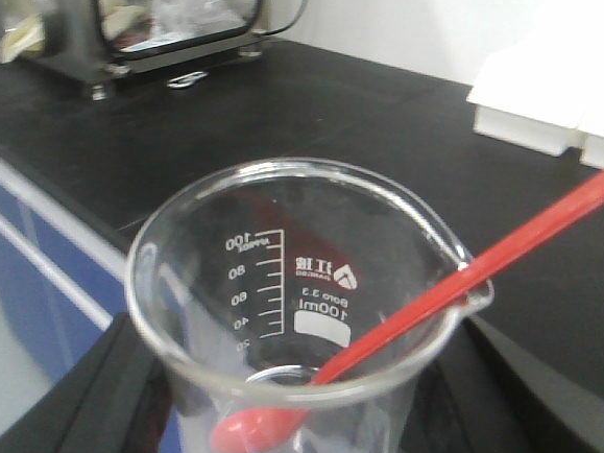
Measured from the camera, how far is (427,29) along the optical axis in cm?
100.4

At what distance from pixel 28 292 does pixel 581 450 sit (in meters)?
1.143

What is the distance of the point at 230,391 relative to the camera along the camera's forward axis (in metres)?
0.081

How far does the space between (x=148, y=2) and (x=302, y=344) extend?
944mm

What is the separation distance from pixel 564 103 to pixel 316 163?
66.7cm

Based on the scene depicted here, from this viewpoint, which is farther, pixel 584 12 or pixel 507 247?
pixel 584 12

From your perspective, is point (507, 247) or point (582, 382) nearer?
point (507, 247)

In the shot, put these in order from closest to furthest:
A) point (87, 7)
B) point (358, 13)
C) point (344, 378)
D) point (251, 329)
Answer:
1. point (344, 378)
2. point (251, 329)
3. point (87, 7)
4. point (358, 13)

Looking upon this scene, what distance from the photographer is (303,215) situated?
13.0 centimetres

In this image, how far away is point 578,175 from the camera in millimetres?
683

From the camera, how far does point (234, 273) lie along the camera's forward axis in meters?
0.128

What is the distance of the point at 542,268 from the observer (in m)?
0.520

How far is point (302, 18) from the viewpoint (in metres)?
1.195

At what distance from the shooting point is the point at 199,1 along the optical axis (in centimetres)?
100.0

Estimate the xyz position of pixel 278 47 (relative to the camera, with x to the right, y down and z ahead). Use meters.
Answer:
(-0.057, -0.425, 1.213)

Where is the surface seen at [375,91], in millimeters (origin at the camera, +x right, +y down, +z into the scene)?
(136, -254, 962)

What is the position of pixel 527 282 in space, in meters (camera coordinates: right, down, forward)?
(0.215, 0.053, 0.500)

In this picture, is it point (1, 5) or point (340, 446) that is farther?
point (1, 5)

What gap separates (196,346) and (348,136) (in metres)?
0.699

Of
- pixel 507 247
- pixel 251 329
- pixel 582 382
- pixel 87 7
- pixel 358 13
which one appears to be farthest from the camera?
pixel 358 13

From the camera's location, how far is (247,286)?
132 millimetres

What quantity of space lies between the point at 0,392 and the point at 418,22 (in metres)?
1.317
